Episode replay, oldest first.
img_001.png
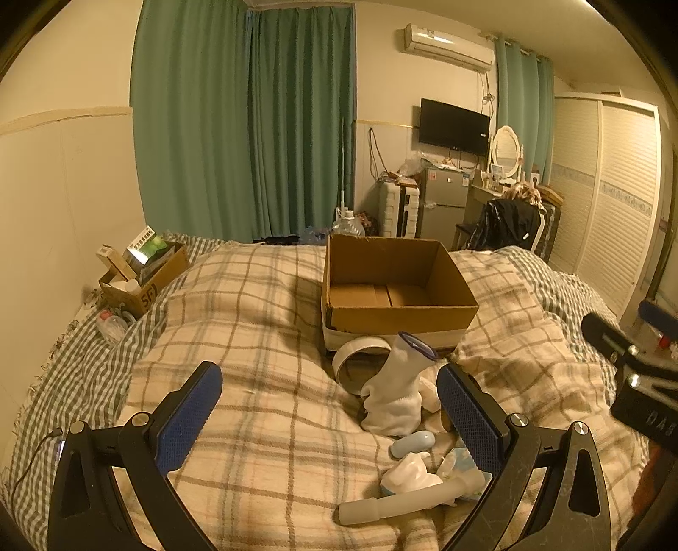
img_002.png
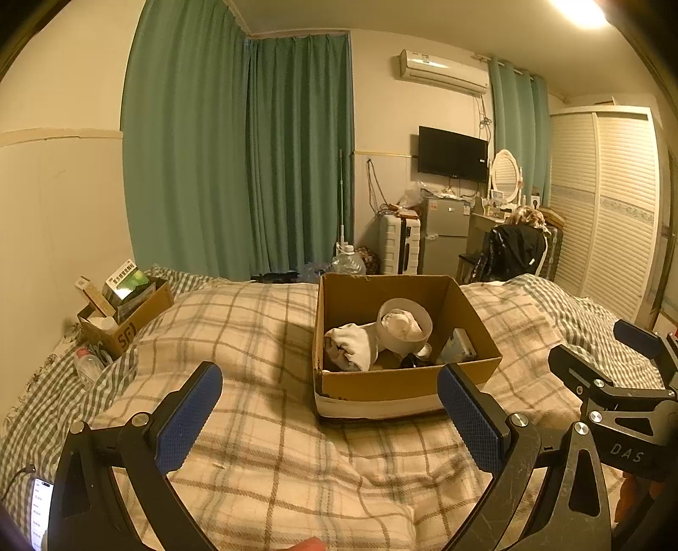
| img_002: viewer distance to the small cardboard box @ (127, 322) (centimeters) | 38.9 |
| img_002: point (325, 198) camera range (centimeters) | 221.7 |
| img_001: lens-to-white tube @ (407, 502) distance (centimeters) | 15.4 |
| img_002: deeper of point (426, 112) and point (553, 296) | point (426, 112) |
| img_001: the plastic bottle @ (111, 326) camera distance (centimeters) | 39.3 |
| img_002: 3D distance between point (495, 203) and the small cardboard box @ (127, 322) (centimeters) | 261.0 |
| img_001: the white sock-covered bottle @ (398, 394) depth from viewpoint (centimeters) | 27.1 |
